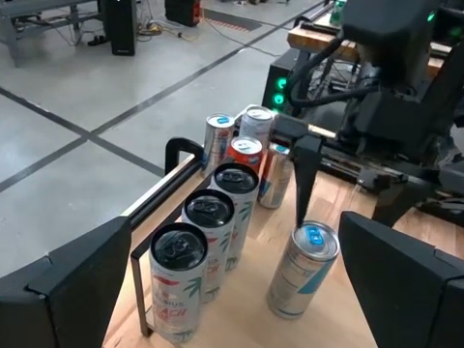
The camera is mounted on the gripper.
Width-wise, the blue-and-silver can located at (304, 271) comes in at 49 millimetres.
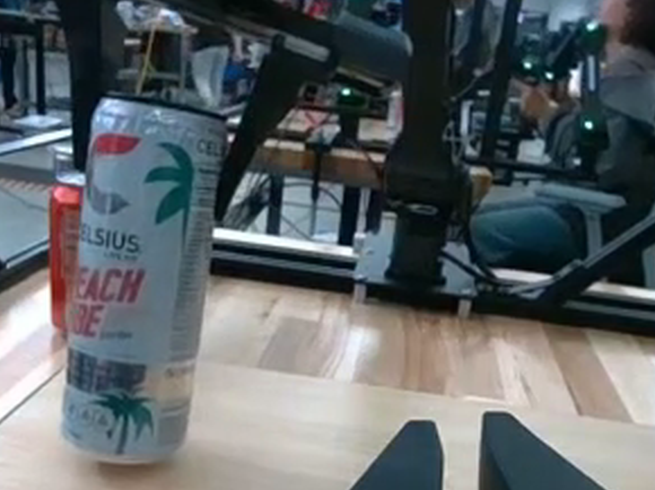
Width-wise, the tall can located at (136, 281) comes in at 55 millimetres.
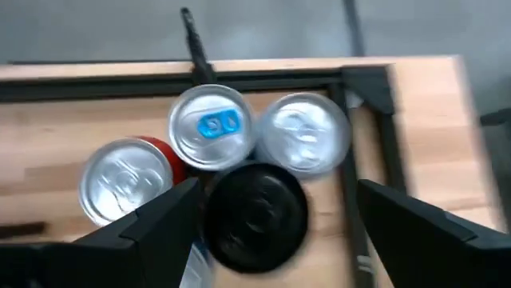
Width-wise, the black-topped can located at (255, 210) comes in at 53 millimetres.
